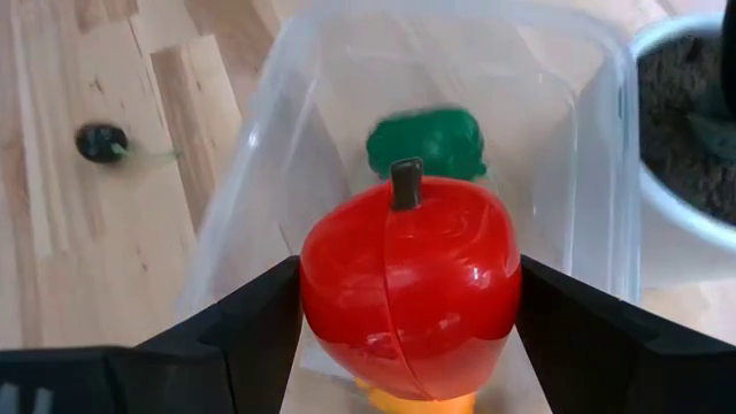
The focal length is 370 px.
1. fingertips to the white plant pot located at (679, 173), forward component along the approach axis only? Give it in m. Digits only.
0.025
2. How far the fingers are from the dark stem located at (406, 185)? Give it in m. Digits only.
0.034
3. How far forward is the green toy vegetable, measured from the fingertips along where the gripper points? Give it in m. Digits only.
0.070
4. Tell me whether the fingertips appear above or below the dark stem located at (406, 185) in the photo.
below
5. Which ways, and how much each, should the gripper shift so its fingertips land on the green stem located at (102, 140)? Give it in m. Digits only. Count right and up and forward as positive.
(-0.163, 0.018, 0.110)
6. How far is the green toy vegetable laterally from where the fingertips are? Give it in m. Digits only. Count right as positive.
0.012
